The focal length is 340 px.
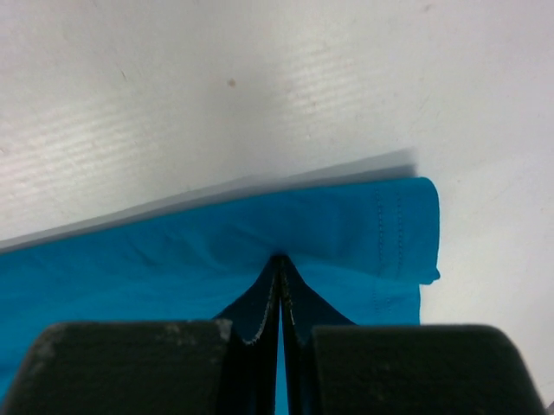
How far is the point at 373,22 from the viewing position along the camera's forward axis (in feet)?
0.31

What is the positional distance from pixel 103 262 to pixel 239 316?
7.6 centimetres

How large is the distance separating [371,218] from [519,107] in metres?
0.07

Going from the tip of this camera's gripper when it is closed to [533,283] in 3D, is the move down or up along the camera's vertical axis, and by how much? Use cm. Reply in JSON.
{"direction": "down", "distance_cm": 2.5}

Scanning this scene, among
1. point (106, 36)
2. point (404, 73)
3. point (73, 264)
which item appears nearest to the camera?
point (106, 36)

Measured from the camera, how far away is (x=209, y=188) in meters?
0.12

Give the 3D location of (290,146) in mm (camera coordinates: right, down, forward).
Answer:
(2, -22, 115)

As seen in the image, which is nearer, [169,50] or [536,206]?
[169,50]

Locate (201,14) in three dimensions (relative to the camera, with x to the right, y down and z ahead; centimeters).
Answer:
(-2.1, -5.0, 8.5)

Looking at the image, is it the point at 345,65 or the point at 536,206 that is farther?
the point at 536,206

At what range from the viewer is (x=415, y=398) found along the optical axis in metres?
0.03

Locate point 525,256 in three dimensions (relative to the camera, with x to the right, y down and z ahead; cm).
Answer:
(13.3, 2.4, 18.5)

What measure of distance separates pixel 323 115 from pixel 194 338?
91 mm

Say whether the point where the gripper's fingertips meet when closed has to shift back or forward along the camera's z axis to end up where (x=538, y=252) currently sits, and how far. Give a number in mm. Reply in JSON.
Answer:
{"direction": "forward", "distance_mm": 37}

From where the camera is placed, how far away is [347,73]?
10.2 centimetres

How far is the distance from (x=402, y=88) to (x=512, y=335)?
23.7 cm

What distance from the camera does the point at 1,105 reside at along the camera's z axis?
90mm

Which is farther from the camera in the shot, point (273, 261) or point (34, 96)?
point (273, 261)

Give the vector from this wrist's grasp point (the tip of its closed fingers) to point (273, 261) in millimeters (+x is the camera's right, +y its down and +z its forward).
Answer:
(-3, 1, -16)

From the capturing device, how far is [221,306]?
0.511 feet

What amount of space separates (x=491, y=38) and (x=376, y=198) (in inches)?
2.47

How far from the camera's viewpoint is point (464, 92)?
11.3 cm

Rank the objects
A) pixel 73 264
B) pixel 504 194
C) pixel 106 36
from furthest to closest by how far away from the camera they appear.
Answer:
pixel 504 194 > pixel 73 264 > pixel 106 36

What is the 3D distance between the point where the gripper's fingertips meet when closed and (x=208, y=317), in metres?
0.05

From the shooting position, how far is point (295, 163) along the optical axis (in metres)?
0.12

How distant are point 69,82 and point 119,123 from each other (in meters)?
0.01

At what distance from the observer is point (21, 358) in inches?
6.22
